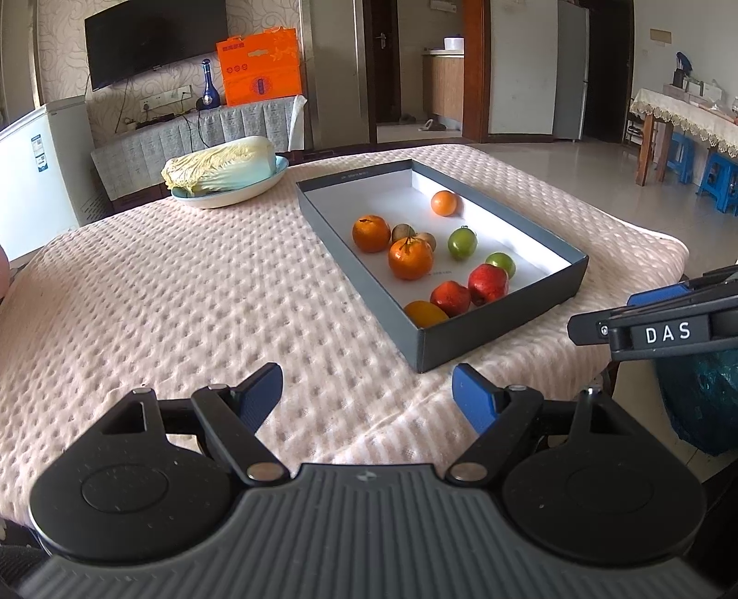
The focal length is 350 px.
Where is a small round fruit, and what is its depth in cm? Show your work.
Location: (370, 231)
Opposite edges: (352, 234), (390, 234)
Size in pixels = 390 − 352 = 38 px
Actual size ≈ 3.7 cm
Depth = focal length × actual size ÷ size in pixels = 350 × 3.7 ÷ 38 = 34.1 cm
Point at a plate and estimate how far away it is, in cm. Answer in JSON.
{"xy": [224, 198], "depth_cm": 46.0}
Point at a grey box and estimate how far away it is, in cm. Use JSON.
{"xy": [426, 348], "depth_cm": 20.8}
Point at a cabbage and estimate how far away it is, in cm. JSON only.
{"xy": [239, 163], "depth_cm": 47.9}
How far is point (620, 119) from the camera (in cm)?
290.6
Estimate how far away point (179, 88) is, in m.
1.626
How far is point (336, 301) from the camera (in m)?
0.291
